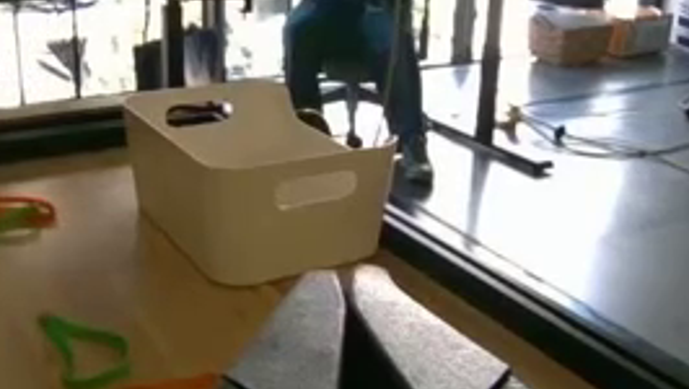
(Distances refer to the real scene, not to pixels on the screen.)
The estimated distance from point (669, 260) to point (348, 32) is 1.21 m.
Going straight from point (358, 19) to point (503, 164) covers 1.00 m.
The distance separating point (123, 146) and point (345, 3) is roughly 2.03 m.
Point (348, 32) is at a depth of 2.74 m.
